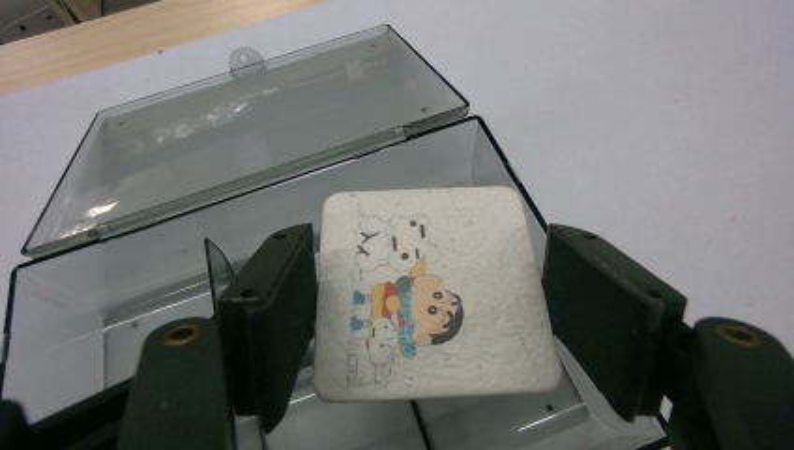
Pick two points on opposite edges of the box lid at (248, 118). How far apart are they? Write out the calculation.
Real size ≈ 18.4 cm
Edge pixels: (61, 180), (423, 61)
Size in pixels = √((423 - 61)² + (180 - 61)²) = 381 px
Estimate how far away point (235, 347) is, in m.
0.065
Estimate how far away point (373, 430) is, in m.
0.151
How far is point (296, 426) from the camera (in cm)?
15.3
